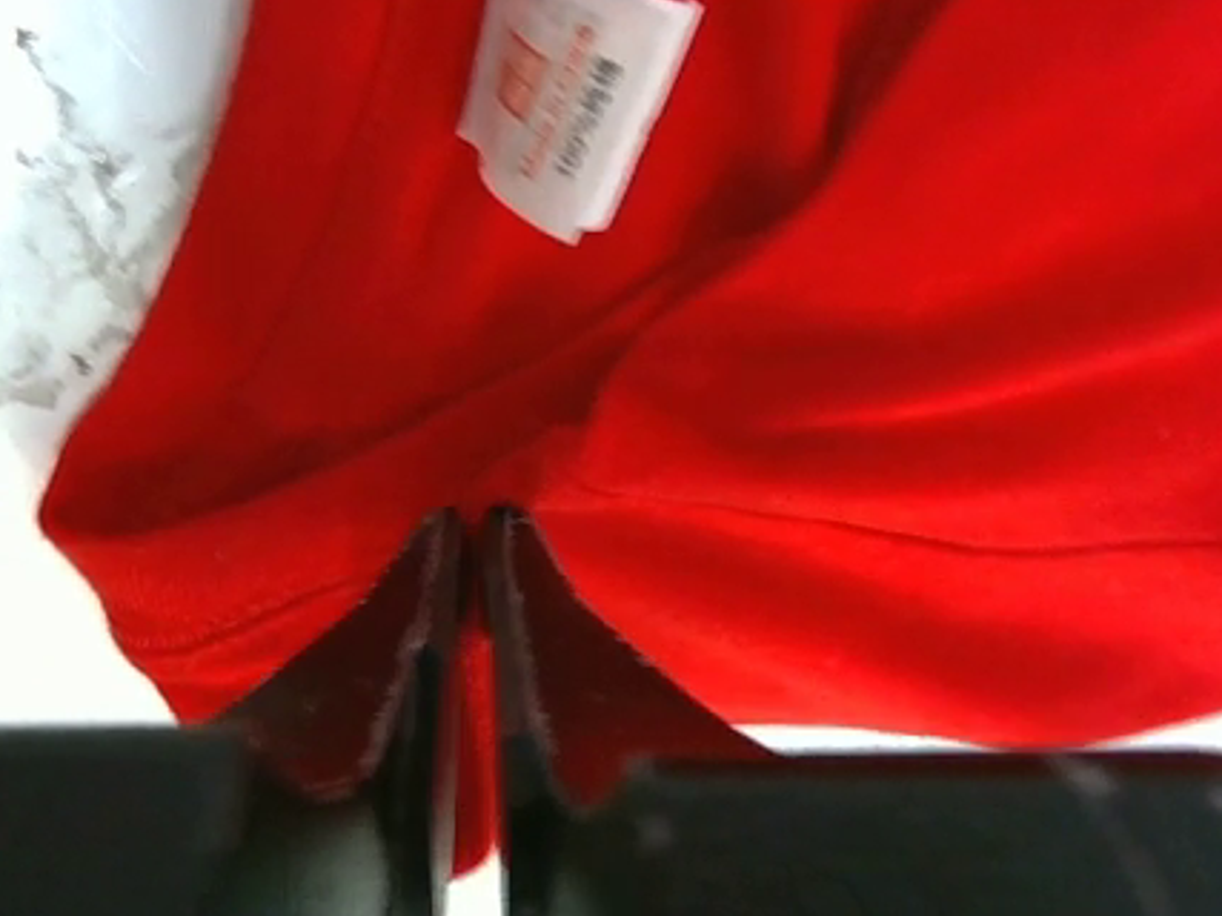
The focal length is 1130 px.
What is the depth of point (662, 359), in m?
0.153
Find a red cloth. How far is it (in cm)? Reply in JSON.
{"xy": [945, 407], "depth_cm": 16.2}
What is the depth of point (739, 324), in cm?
15.1
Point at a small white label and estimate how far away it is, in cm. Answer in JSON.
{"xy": [576, 61], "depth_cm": 11.5}
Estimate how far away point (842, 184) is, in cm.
13.9
